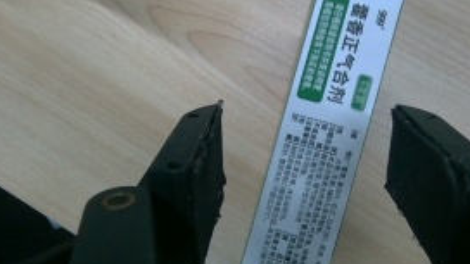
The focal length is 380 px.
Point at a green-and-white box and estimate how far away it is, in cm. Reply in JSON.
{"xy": [315, 161], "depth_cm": 11.7}
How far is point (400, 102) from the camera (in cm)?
21.1
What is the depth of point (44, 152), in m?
0.217
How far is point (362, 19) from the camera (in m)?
0.119
